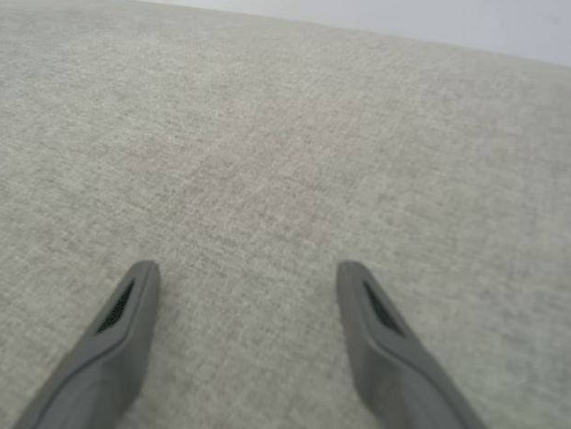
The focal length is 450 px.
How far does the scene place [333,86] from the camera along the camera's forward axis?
19.4 centimetres

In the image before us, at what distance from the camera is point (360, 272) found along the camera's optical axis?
99mm

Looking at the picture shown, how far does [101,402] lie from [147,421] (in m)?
0.012

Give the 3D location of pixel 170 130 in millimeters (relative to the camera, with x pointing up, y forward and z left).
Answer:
(30, 159, 41)

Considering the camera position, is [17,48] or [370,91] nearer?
[370,91]

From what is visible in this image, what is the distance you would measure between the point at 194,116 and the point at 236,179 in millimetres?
45

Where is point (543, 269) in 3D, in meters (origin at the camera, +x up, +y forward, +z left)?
(-0.013, 0.112, -0.062)

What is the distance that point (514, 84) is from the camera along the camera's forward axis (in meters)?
0.201

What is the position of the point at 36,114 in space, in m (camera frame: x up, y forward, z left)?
(0.039, 0.165, 0.096)

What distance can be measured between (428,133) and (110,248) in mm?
114

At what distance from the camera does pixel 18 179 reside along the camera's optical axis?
0.435 feet

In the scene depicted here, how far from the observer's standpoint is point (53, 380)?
7.0cm

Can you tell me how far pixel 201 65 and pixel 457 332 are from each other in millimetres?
165

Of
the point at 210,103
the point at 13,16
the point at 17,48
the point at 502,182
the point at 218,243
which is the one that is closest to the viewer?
the point at 218,243

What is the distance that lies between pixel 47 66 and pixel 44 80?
19mm

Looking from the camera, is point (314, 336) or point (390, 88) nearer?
point (314, 336)

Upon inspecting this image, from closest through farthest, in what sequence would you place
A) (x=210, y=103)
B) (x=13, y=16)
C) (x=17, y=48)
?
1. (x=210, y=103)
2. (x=17, y=48)
3. (x=13, y=16)

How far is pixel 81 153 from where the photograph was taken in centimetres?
14.5

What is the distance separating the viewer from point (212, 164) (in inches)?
5.62

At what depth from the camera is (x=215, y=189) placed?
0.132 metres

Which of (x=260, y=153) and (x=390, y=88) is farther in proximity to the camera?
(x=390, y=88)

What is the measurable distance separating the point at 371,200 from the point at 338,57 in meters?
0.117

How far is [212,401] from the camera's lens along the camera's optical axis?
8.2cm
